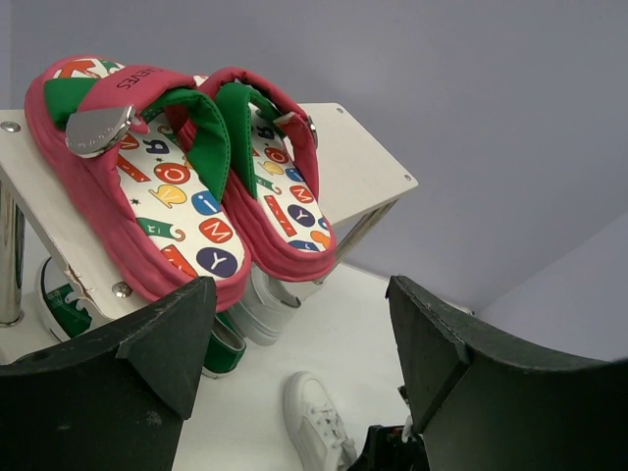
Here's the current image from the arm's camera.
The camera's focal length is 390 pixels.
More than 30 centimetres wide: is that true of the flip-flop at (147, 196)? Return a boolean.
False
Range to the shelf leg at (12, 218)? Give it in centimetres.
The camera is 32.6 centimetres from the shelf leg at (12, 218).
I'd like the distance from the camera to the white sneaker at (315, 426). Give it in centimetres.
58.2 centimetres, roughly.
